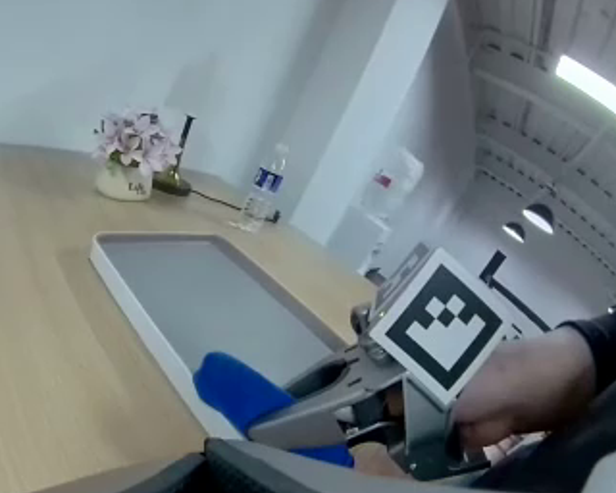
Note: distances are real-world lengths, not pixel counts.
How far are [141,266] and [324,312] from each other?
342mm

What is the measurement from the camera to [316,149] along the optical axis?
4.618 feet

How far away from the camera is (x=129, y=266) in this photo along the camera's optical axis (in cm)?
32.5

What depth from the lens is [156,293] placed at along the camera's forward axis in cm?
30.9

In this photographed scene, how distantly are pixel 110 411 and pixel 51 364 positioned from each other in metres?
0.069

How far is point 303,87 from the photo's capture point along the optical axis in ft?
4.616

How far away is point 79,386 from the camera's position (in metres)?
0.165

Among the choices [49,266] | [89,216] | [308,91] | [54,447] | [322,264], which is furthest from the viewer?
[308,91]

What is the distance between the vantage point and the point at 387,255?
4.188 meters

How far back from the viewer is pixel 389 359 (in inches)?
7.25

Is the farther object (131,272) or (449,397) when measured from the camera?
(131,272)

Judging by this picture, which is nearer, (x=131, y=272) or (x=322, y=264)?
(x=131, y=272)

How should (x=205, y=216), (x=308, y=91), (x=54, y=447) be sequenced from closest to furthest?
(x=54, y=447)
(x=205, y=216)
(x=308, y=91)

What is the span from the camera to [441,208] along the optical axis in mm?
4694

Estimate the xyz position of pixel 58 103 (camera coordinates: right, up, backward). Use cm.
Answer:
(-65.7, 46.0, -60.6)

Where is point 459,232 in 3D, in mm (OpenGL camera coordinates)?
(2396, 275, -4776)

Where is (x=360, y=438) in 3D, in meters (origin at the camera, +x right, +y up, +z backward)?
(0.049, -0.142, -0.201)

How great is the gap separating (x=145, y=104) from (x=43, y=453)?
1.025 metres

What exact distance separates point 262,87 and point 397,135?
1.663 m

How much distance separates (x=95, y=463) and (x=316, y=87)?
1.568m

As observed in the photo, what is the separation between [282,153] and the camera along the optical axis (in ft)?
2.333

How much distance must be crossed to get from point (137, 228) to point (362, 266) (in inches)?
68.38

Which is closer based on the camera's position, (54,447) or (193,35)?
(54,447)
